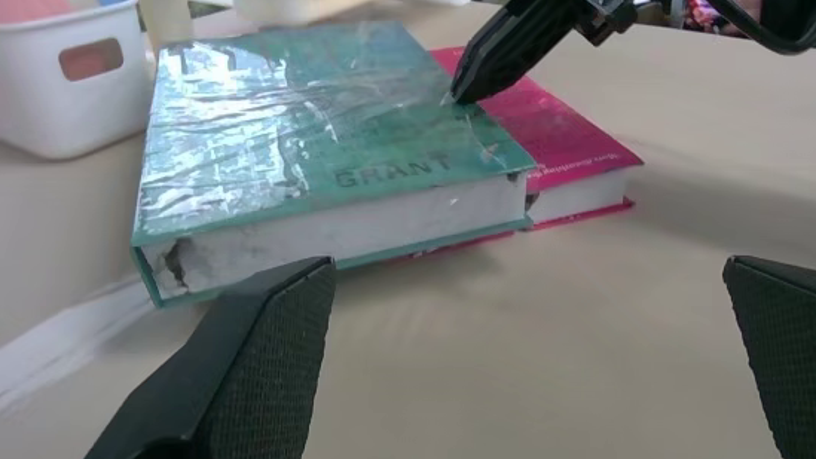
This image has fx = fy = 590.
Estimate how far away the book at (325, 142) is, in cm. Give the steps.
Real size ~ 16.1 cm
Edge pixels: (141, 181), (482, 109)
Size in the image = sqrt((482 - 141)**2 + (181 - 109)**2) = 349 px
Distance from the camera = focal length * real size / size in the image = 590 * 16.1 / 349 = 27.2 cm
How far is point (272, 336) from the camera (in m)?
0.074
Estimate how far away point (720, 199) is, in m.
0.338
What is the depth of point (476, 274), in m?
0.274
